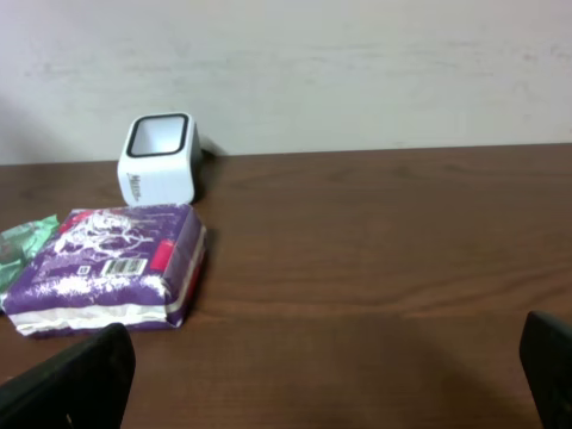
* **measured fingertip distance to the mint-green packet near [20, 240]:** 0.395 metres
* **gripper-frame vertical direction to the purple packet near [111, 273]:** down
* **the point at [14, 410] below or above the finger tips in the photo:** below
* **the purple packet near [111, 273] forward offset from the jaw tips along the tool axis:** 0.177 metres
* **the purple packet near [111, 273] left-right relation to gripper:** left
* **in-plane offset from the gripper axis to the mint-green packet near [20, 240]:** 0.287 metres left and 0.105 metres down
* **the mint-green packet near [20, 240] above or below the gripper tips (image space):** above
